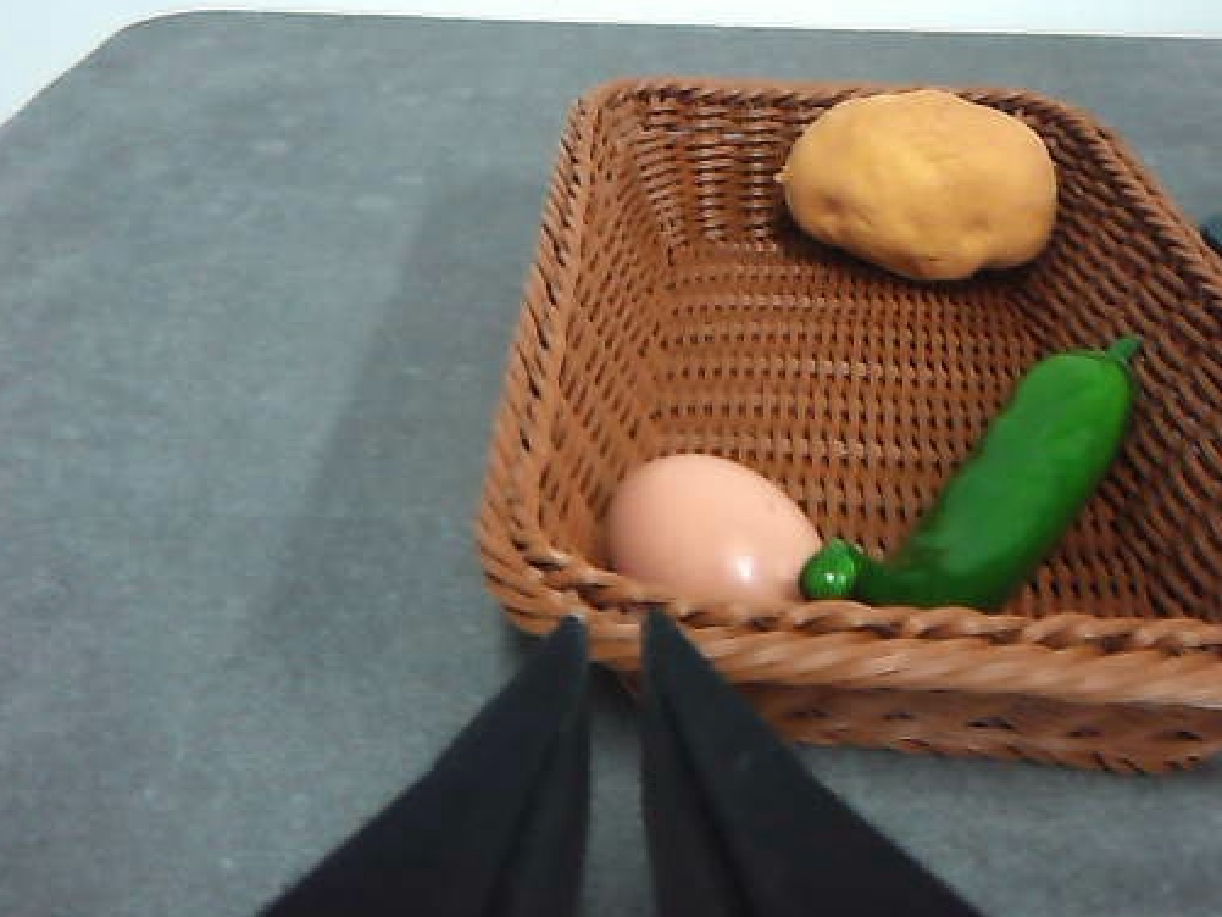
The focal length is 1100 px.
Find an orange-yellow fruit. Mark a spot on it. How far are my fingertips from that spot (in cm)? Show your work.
Where the fingertips would meet: pixel (624, 648), depth: about 12.3 cm
Orange-yellow fruit: pixel (920, 184), depth: about 37.1 cm
Ahead = object depth - fingertip depth = 37.1 - 12.3 = 24.8 cm
Right of the fingertips: about 10.1 cm
Down from the fingertips: about -9.6 cm
Straight-line distance = sqrt(ahead^2 + right^2 + down^2) = sqrt(24.8^2 + 10.1^2 + (-9.6)^2) = 28.4 cm
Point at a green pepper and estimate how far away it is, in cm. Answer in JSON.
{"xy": [1013, 481], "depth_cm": 27.3}
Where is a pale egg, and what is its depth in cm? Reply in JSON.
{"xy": [708, 530], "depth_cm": 24.4}
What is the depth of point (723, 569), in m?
0.237
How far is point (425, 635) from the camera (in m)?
0.277
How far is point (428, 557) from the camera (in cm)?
30.0
